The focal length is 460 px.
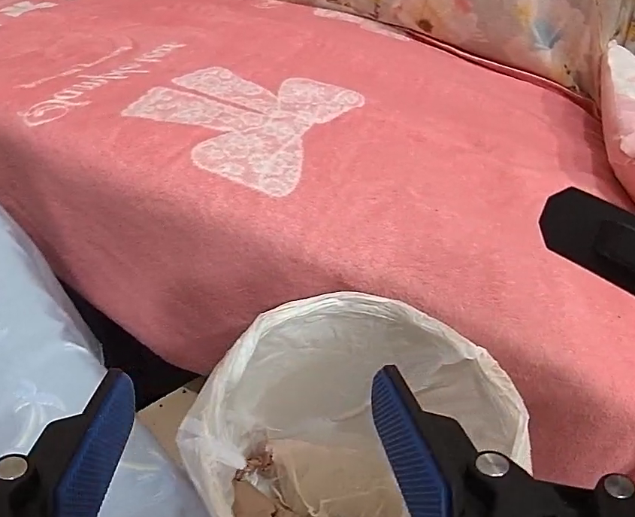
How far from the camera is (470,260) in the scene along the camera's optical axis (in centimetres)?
40.3

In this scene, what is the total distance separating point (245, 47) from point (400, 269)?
454 mm

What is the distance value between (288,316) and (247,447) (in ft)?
0.650

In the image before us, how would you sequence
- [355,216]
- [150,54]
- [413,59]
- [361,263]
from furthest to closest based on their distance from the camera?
[413,59] > [150,54] > [355,216] > [361,263]

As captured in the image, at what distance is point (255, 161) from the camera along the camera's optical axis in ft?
1.402

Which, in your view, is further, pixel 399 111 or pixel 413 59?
pixel 413 59

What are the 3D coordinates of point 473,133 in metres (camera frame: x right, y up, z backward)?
(0.213, 0.165, -0.581)

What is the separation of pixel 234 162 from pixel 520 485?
0.385 m

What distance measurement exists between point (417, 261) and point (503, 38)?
644 mm

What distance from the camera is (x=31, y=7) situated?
65.8 cm

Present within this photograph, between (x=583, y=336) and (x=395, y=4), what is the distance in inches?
29.00

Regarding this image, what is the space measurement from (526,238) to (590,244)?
1.210 ft

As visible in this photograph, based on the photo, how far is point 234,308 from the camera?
1.390 feet

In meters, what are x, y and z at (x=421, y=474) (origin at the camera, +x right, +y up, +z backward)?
(0.023, -0.044, -0.087)

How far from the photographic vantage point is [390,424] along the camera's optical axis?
0.357 feet

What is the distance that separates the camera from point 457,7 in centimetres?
77.3

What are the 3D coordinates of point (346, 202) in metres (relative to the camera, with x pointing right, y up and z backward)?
(0.026, 0.050, -0.419)

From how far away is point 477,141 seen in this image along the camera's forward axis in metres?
0.566

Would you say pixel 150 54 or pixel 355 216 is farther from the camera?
pixel 150 54

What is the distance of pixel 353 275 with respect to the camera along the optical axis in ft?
1.221

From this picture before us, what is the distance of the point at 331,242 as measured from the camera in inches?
14.93

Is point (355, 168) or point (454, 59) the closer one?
point (355, 168)

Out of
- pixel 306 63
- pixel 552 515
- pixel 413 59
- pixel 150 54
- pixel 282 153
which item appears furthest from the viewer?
pixel 413 59
